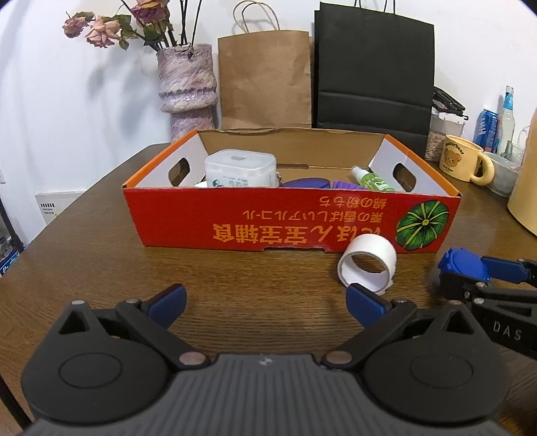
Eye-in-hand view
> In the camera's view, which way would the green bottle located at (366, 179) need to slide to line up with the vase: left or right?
Left.
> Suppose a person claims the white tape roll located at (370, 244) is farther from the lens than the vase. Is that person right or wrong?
Wrong.
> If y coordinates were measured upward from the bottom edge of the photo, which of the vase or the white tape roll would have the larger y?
The vase.
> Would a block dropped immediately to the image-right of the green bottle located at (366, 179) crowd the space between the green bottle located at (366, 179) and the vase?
No.
